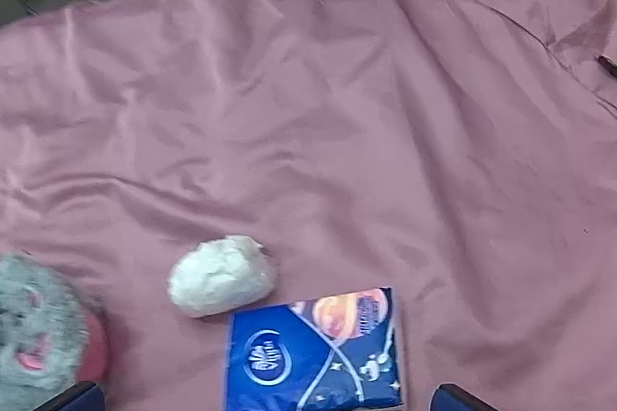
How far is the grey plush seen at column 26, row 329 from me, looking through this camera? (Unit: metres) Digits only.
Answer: 0.219
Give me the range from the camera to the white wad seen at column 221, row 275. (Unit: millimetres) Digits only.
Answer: 214
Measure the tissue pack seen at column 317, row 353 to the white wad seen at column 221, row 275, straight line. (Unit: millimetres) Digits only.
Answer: 52
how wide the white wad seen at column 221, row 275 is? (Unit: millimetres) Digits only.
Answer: 32
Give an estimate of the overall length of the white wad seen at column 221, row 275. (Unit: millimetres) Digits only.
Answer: 47
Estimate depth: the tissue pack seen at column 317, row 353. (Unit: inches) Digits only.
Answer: 7.7
